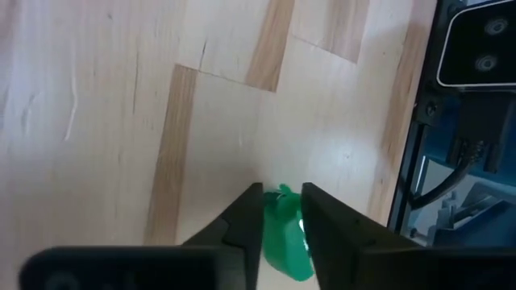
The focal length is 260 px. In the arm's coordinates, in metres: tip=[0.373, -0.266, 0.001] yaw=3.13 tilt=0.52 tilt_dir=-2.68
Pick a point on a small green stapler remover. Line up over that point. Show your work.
Small green stapler remover: pixel (284, 241)
Going straight down, the gripper lands at: (283, 193)
Error right in the image ≈ -0.006 m
Error up in the image ≈ -0.015 m
Image right, in the arm's axes = (cos(yaw), sin(yaw)) = (cos(3.13), sin(3.13)) = (-1.000, 0.012)
Image up, in the arm's axes = (-sin(yaw), cos(yaw)) = (-0.012, -1.000)
Move = error right × image right + error up × image up = -0.006 × (-1.000, 0.012) + (-0.015) × (-0.012, -1.000) = (0.006, 0.015) m
Target = tip + move = (0.373, -0.266) + (0.006, 0.015) = (0.379, -0.251) m
Length of the move = √(0.006² + 0.015²) = 0.016 m
Lined up to begin with (within 0.02 m)? 0.016 < 0.02, so yes
